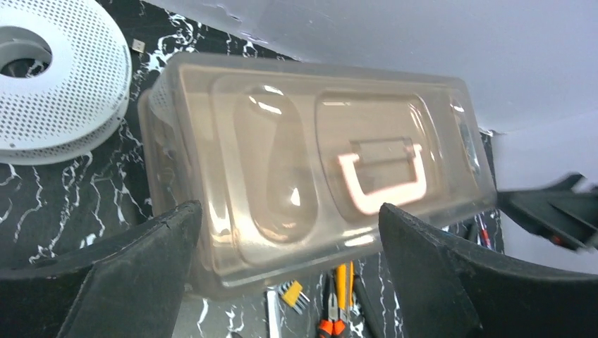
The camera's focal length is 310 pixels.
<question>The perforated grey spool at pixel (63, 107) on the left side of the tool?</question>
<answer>Yep</answer>
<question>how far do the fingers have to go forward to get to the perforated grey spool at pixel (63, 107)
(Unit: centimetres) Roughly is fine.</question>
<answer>16 cm</answer>
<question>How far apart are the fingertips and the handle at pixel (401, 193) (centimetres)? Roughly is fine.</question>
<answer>20 cm</answer>
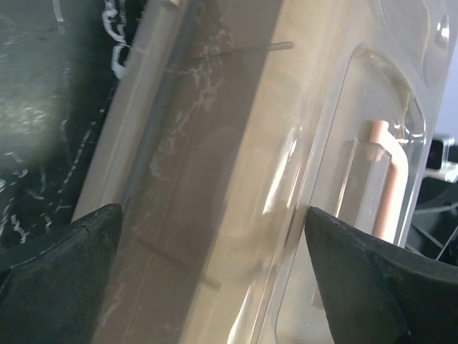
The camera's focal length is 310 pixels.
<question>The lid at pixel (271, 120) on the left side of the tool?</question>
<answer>Nope</answer>
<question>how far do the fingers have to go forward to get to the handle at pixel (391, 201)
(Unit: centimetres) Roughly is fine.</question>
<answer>3 cm</answer>
